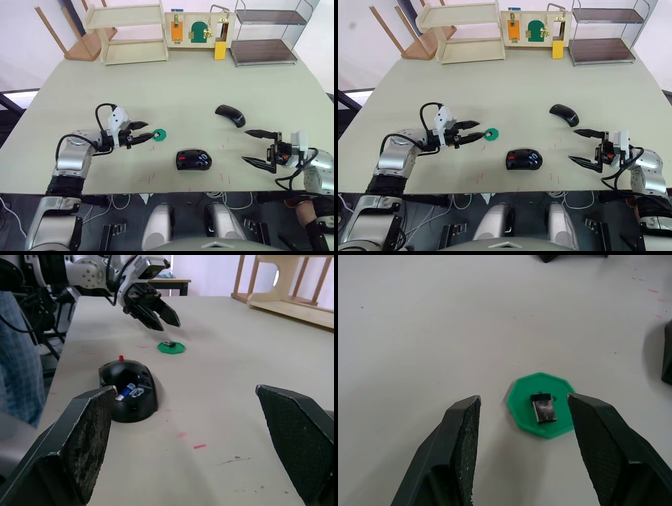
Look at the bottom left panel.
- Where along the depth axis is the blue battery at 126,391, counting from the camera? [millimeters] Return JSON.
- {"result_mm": 207}
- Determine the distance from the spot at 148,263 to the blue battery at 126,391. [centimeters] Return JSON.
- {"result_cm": 22.8}
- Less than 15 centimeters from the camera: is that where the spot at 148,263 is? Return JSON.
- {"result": false}
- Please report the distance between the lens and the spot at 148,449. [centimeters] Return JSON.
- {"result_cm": 16.5}
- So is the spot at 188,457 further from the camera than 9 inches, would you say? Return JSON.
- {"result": false}
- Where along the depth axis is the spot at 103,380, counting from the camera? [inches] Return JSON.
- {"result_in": 8.5}
